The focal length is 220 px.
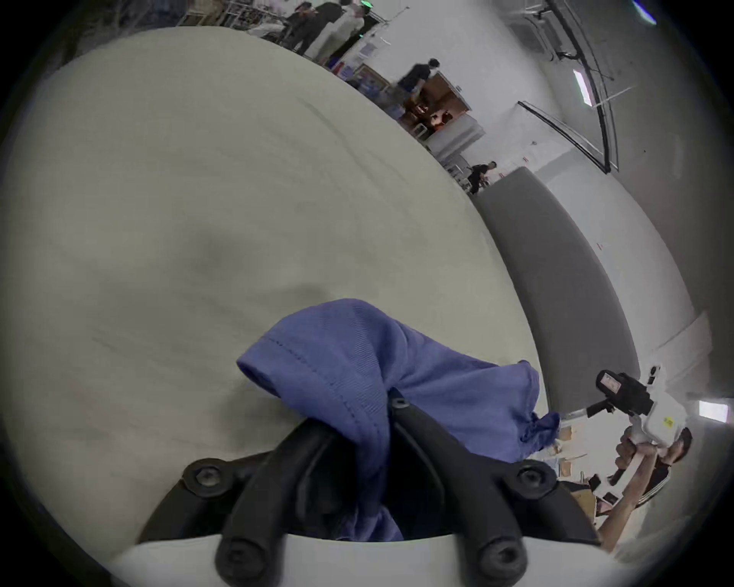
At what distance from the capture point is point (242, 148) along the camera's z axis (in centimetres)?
16.5

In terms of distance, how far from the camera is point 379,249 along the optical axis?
24.5cm

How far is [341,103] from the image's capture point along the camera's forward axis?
1.536 ft

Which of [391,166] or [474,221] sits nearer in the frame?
[391,166]

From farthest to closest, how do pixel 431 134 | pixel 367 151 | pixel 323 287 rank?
pixel 431 134 → pixel 367 151 → pixel 323 287

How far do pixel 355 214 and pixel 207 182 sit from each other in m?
0.163

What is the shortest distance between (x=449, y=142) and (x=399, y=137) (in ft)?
20.340

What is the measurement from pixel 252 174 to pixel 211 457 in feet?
0.718

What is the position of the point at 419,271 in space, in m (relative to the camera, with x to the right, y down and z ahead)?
(0.072, -0.031, 0.290)

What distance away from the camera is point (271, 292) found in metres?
0.137

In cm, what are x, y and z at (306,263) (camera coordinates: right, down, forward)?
(-4.8, -2.5, 16.8)

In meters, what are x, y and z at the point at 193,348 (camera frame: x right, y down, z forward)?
(-0.093, 0.029, 0.090)

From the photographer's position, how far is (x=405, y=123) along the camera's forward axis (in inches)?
222.63

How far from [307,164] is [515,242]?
1253 mm

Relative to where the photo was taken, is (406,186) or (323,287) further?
(406,186)

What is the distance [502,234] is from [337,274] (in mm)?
1322

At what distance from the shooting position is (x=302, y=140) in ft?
0.794

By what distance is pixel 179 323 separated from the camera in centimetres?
8.9

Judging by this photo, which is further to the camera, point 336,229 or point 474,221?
point 474,221

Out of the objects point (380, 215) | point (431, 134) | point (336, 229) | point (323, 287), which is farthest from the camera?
point (431, 134)

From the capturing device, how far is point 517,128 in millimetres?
4871

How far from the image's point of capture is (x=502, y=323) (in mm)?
509

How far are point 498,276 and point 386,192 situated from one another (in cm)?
64.5
